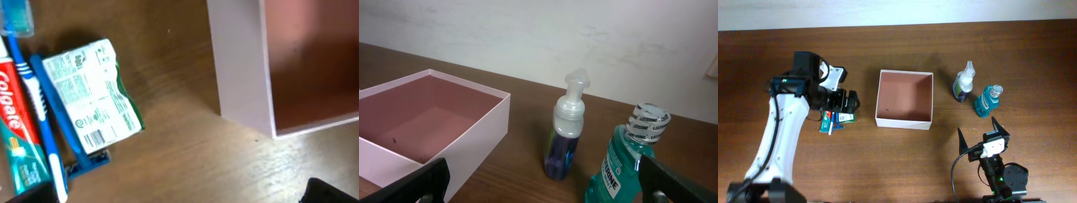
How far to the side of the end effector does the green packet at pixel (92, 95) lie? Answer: left by 7.3 centimetres
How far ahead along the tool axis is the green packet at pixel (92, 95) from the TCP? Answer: around 11.7 centimetres
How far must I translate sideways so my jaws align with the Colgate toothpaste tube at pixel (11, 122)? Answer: left by 13.9 centimetres
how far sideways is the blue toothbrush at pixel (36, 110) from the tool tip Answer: left by 12.5 centimetres
